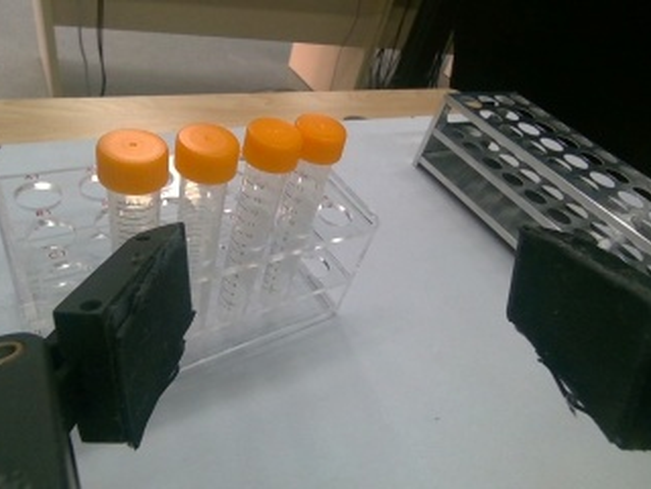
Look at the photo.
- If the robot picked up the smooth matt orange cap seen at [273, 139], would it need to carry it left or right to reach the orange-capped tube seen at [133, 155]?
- Left.
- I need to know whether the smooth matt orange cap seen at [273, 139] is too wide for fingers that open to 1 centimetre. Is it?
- Yes.
